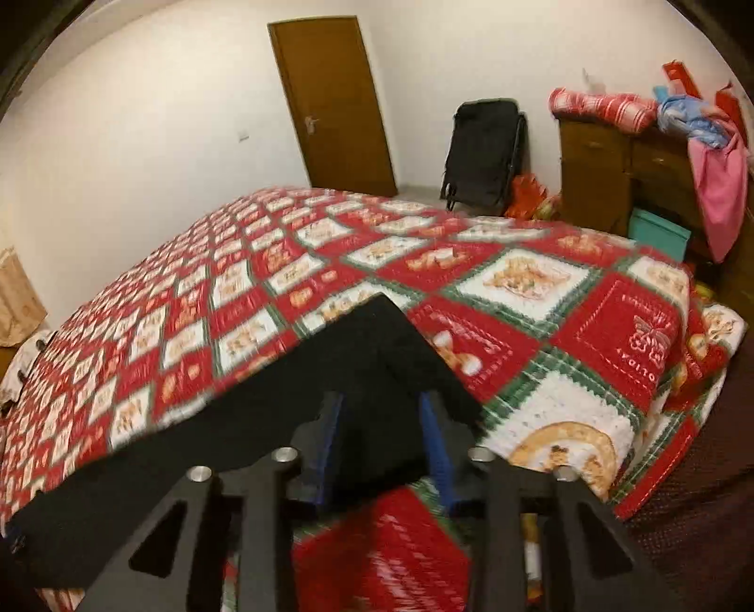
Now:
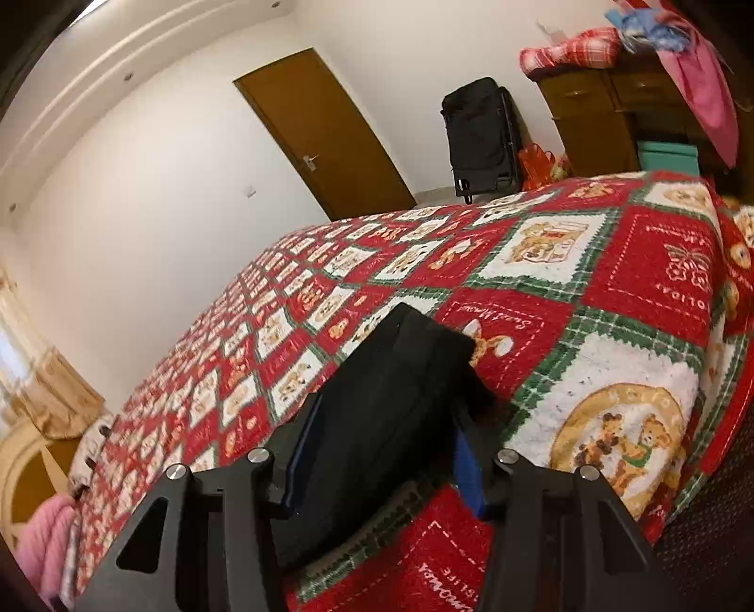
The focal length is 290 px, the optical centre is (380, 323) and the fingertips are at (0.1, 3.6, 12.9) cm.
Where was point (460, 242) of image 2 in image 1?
[441, 248]
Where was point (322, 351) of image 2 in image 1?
[280, 316]
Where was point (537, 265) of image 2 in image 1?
[515, 296]
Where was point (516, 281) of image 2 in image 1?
[492, 305]
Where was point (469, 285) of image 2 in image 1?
[445, 295]
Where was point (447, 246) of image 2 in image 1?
[428, 249]
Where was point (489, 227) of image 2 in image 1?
[474, 243]
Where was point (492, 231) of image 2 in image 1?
[476, 249]
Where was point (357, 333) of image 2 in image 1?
[321, 308]
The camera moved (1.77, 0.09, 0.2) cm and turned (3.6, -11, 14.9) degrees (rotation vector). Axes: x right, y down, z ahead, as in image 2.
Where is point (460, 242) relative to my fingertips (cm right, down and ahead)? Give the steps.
Match in image 1: (441, 248)
Lens distortion: too large to triangulate
Depth by eye ≈ 26.5 cm
Right of the camera ≈ 7.7 cm
Down from the camera ≈ -7.8 cm
Offset = (right, down, depth) - fingertips = (7.7, -7.8, 26.5) - (0.1, 3.6, 12.9) = (7.6, -11.4, 13.6) cm
Would the fingertips close on that exact spot? no
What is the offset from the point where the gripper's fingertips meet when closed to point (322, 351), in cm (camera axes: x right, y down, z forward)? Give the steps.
Match in image 1: (280, 316)
Lens distortion: too large to triangulate
Depth by eye ≈ 30.8 cm
Right of the camera = (x - centre x) * depth / focal length = (322 - 380) * 30.8 / 290 = -6.2 cm
Down from the camera = (y - centre y) * depth / focal length = (351 - 323) * 30.8 / 290 = 3.0 cm
Offset = (right, down, depth) - fingertips = (-6.2, 3.0, 30.8) - (0.1, 3.6, 12.9) = (-6.3, -0.6, 17.9) cm
Would the fingertips close on that exact spot? no
